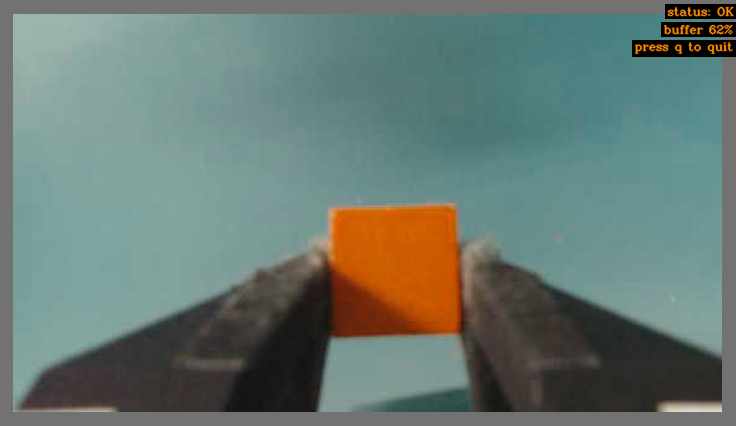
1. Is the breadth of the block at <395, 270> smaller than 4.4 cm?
yes
